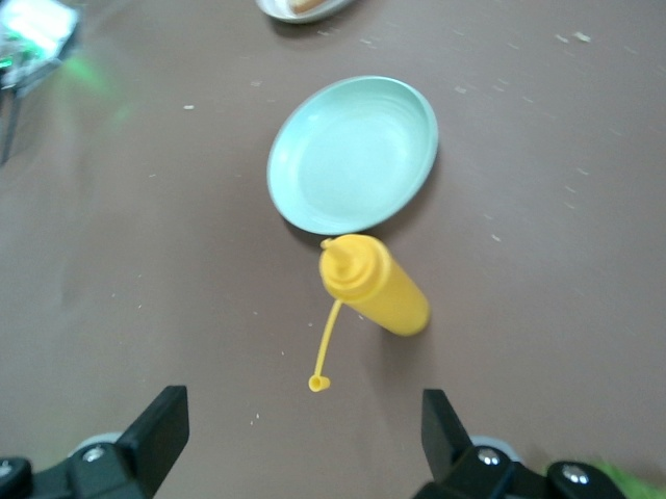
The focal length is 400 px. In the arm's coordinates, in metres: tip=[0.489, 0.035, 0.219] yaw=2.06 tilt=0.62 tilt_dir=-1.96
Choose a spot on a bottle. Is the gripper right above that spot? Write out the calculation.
Bottle: pixel (375, 288)
Where the gripper would land: (425, 395)
Offset right in the picture ≈ 0.003 m
Offset up in the picture ≈ 0.065 m
Picture right, in the arm's axes = (cos(yaw), sin(yaw)) = (cos(2.06), sin(2.06)) = (-0.470, 0.883)
Picture up, in the arm's axes = (-sin(yaw), cos(yaw)) = (-0.883, -0.470)
Move = offset right · picture right + offset up · picture up = 0.003 · (-0.470, 0.883) + 0.065 · (-0.883, -0.470) = (-0.059, -0.028) m
Target = tip + move = (0.489, 0.035) + (-0.059, -0.028) = (0.430, 0.007) m
Length of the move = √((-0.059)² + (-0.028)²) = 0.065 m
Lined up (within 0.02 m)? 0.065 ≥ 0.02, so no
